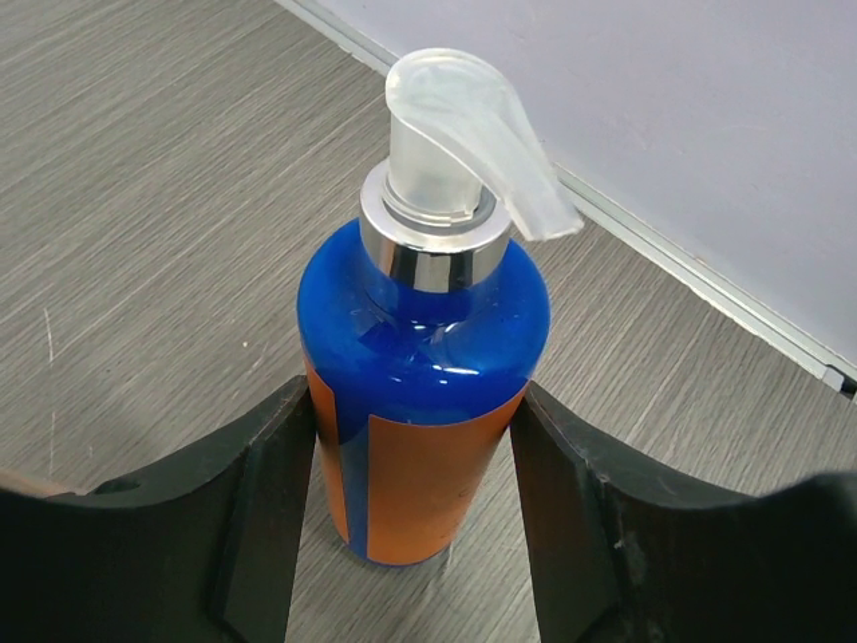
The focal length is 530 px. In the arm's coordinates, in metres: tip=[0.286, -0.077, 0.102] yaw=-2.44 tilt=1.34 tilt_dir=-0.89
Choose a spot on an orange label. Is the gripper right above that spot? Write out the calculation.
Orange label: at (431, 482)
Going straight down, the gripper lands at: (413, 390)
Error right in the picture ≈ 0.004 m
Error up in the picture ≈ -0.027 m
Picture right, in the arm's axes = (cos(yaw), sin(yaw)) = (cos(-2.44), sin(-2.44)) = (-0.764, -0.645)
Picture up, in the arm's axes = (-sin(yaw), cos(yaw)) = (0.645, -0.764)
Move = error right × picture right + error up × picture up = 0.004 × (-0.764, -0.645) + (-0.027) × (0.645, -0.764) = (-0.020, 0.018) m
New position = tip + move = (0.286, -0.077) + (-0.020, 0.018) = (0.266, -0.059) m
Length of the move = √((-0.020)² + 0.018²) = 0.027 m
Lined up (within 0.02 m)? 0.027 ≥ 0.02, so no
